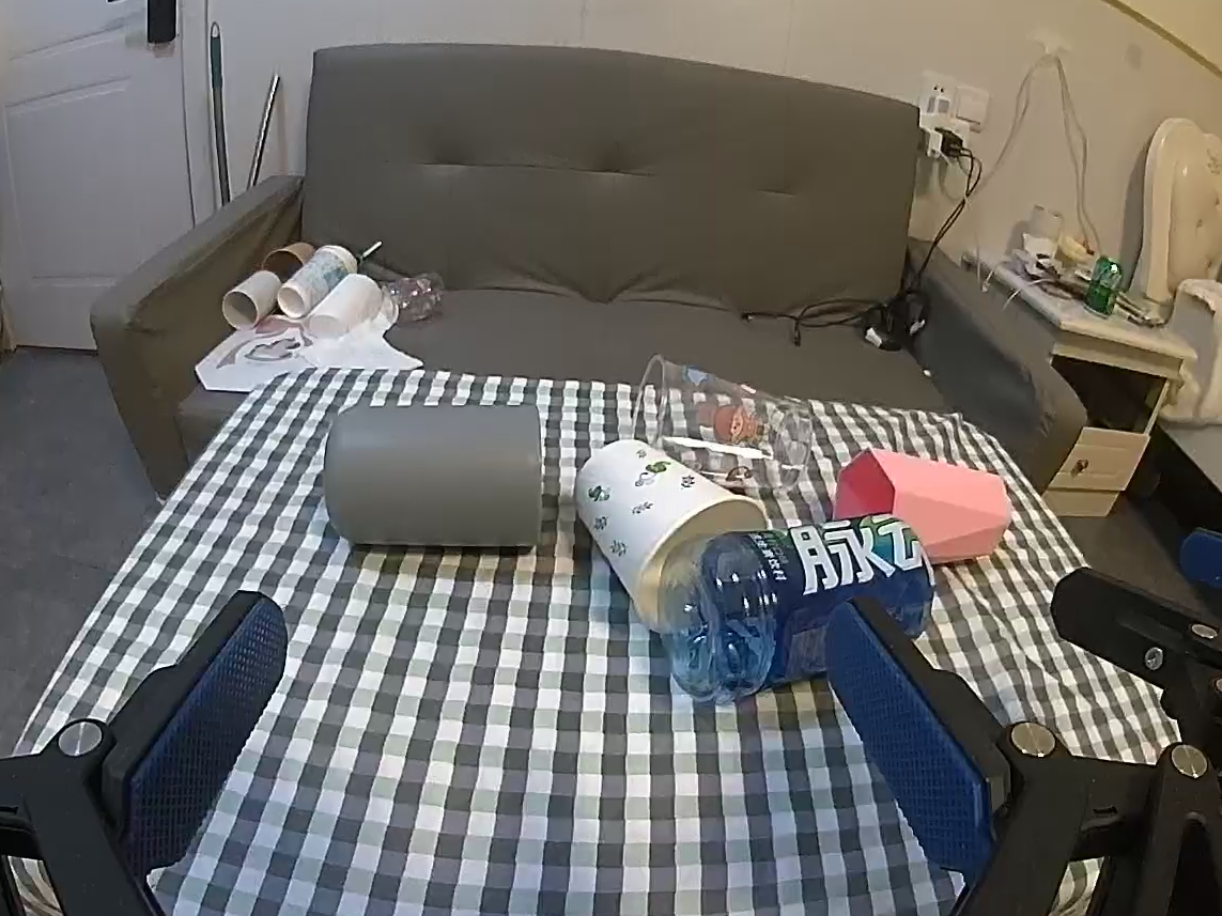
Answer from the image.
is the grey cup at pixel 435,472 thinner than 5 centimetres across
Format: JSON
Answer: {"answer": false}
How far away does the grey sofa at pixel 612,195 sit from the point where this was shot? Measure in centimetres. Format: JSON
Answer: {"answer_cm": 112.5}
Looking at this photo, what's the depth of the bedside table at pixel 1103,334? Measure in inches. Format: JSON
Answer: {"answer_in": 35.6}
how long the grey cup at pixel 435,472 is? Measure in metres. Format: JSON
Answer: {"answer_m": 0.103}
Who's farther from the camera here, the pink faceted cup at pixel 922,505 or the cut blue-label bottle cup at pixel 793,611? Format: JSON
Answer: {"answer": "pink faceted cup"}
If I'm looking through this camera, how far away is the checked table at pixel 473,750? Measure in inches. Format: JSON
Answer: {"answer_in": 9.2}
